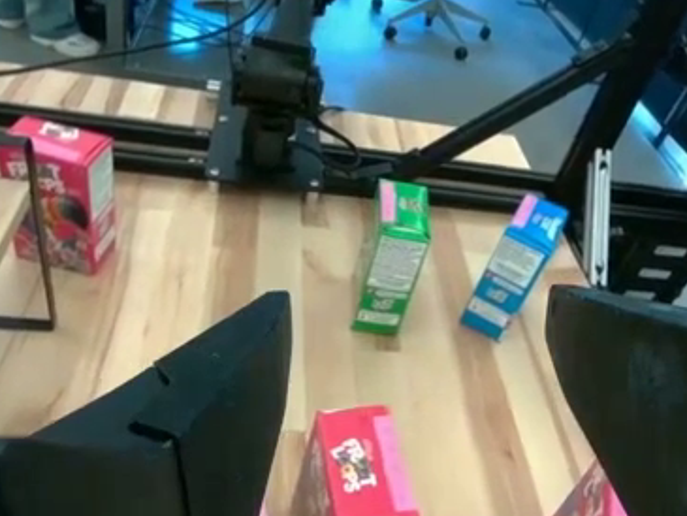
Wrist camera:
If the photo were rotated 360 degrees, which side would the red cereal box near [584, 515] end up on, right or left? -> right
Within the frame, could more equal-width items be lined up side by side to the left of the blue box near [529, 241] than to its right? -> yes
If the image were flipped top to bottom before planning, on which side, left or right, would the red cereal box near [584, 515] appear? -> right
